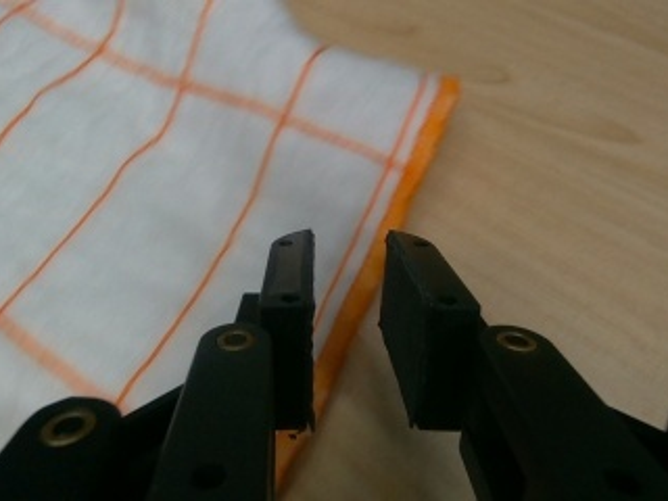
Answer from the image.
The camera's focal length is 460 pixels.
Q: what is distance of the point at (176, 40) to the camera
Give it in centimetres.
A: About 17.6 centimetres.
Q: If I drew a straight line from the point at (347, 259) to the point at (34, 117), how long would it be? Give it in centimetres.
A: About 12.2 centimetres.
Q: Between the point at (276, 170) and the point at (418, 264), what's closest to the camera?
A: The point at (418, 264).
